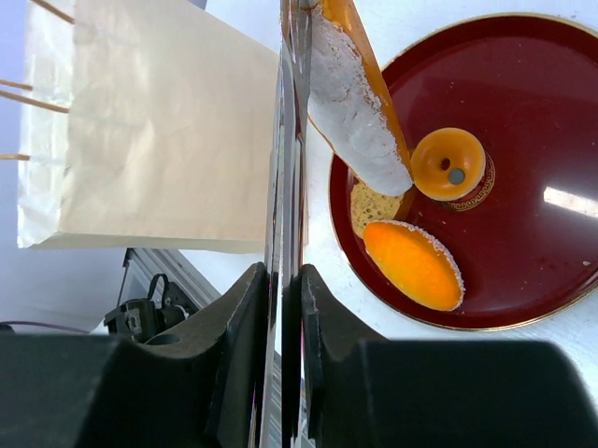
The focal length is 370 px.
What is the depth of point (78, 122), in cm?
28.7
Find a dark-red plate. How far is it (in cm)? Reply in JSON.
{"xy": [511, 79], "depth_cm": 34.4}
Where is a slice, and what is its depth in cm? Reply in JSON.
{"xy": [412, 259], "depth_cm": 34.6}
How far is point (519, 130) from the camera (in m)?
0.34
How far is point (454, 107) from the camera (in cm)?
38.0
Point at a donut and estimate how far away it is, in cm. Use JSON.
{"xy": [449, 156], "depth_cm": 34.9}
